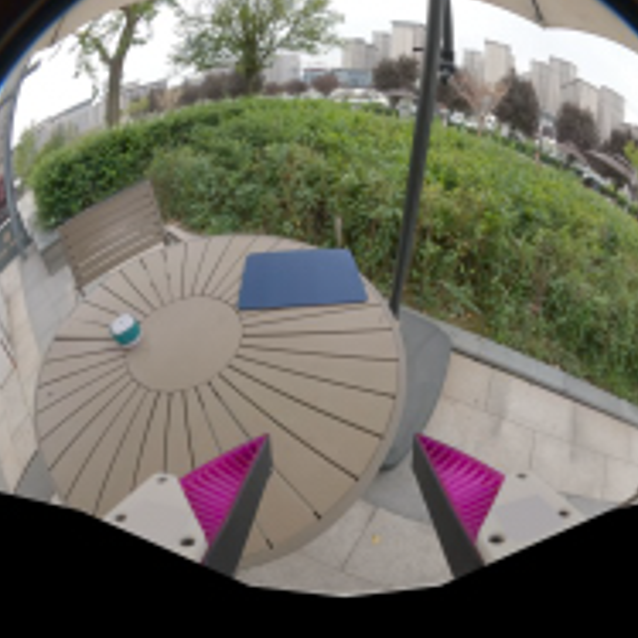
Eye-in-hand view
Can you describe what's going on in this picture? A gripper with magenta-lined fingers is held over a round slatted table outdoors, on a paved area. A flat blue rectangular object and a small teal and white item sit on the table, with a slatted chair beside it. Behind are thick green bushes, some trees and a row of tall buildings.
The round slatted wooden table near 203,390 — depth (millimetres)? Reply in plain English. Looks like 428 mm.
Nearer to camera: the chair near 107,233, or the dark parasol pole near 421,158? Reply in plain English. The dark parasol pole is the nearer one.
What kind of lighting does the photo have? Soft, overcast daylight.
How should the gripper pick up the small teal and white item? Grip it gently by its sides from above.
